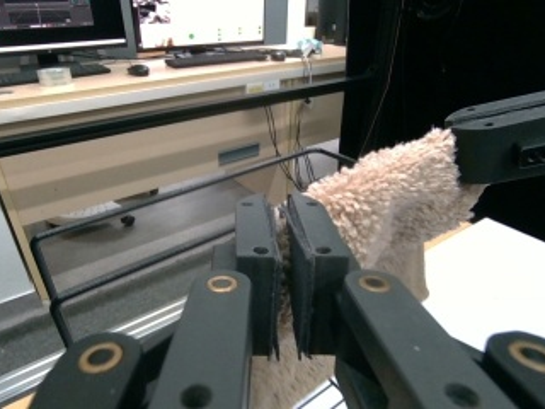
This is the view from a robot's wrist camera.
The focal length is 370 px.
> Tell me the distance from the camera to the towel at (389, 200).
14.1 cm
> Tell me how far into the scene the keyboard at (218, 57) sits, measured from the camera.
160.4 cm
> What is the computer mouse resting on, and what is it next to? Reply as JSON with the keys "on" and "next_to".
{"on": "desk", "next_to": "keyboard"}
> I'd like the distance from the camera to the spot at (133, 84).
121.1 cm
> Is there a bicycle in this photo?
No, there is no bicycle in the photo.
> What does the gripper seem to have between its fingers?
A fluffy beige cloth
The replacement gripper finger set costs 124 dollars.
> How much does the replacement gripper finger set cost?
124 dollars
